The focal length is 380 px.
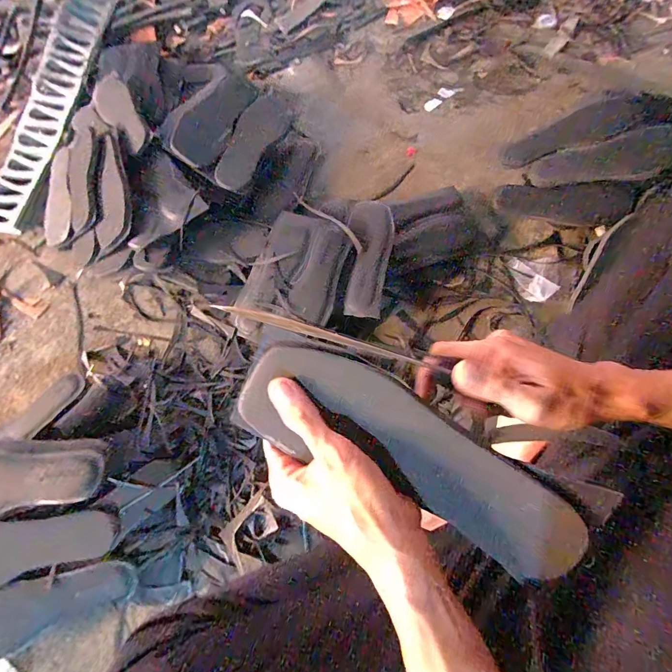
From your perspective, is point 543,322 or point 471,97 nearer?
point 543,322

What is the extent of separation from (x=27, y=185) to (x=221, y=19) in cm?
62.9

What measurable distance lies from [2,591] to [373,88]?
3.850ft

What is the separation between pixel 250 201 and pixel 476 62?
2.351 ft

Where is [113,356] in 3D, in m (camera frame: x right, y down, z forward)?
(-0.409, 0.037, 0.702)

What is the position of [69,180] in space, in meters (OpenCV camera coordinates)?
(-0.543, -0.319, 0.764)

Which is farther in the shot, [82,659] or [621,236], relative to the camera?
[621,236]

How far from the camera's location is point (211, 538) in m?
0.602

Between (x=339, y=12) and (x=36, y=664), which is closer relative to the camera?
(x=36, y=664)

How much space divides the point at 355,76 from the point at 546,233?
60.7 cm

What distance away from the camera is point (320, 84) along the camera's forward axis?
3.025ft

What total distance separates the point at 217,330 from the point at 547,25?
1212 mm

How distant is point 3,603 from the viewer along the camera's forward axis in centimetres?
54.1

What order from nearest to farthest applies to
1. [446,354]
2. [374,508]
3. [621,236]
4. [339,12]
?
[374,508] → [446,354] → [621,236] → [339,12]

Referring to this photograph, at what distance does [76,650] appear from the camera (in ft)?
1.840

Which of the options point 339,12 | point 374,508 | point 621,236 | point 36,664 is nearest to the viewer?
point 374,508

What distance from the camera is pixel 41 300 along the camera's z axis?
746 millimetres

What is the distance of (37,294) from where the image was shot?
75.0 cm

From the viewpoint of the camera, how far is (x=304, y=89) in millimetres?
909

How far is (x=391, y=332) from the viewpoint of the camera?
694 millimetres

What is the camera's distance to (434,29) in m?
0.931

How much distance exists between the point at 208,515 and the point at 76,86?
98.2cm

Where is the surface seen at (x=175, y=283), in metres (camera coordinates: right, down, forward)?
(-0.305, -0.101, 0.719)
